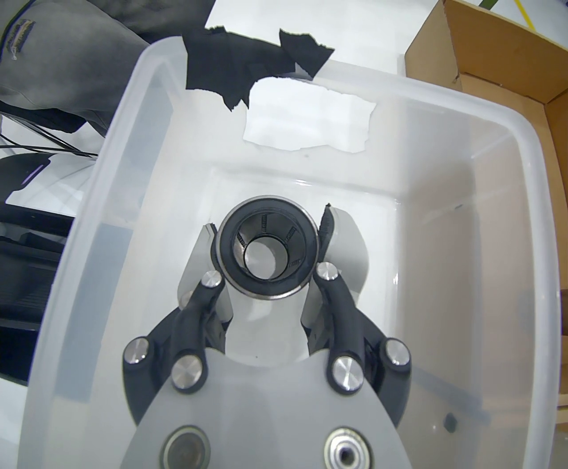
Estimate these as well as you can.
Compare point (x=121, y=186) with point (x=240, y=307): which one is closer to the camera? Point (x=121, y=186)
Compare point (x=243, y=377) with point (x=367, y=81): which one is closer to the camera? Point (x=243, y=377)
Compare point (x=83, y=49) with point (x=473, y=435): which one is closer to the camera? Point (x=473, y=435)
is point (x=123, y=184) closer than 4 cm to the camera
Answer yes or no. No
